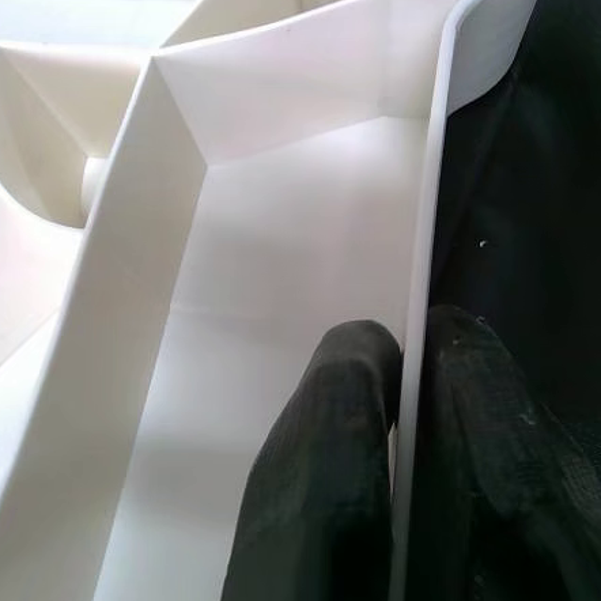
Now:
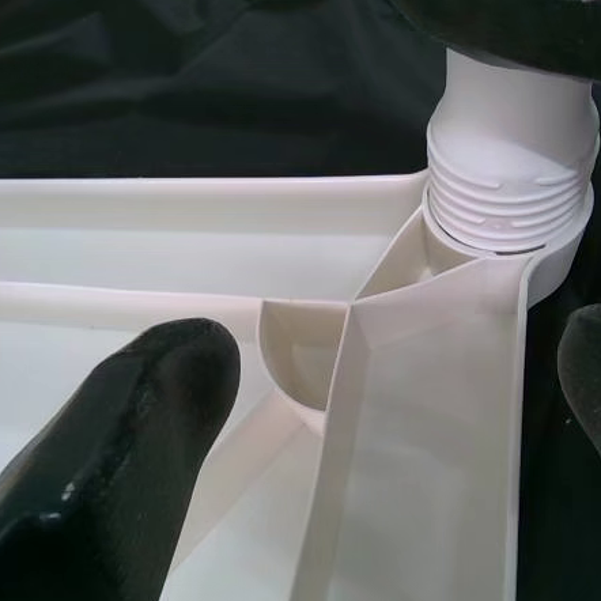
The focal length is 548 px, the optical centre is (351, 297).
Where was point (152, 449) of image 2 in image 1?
on the gripper
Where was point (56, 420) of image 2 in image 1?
on the gripper
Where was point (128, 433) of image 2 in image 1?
on the gripper
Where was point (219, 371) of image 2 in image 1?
on the gripper
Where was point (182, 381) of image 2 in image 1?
on the gripper
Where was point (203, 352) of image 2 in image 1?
on the gripper
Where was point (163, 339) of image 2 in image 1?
on the gripper
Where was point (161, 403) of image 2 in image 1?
on the gripper
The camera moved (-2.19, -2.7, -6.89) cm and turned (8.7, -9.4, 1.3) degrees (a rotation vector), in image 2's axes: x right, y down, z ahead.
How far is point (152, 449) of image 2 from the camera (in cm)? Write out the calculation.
Match in image 1: it moves with the camera, so can't triangulate
Depth ≈ 6.8 cm
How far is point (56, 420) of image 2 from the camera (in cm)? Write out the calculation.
Match in image 1: it moves with the camera, so can't triangulate
Depth ≈ 6.4 cm
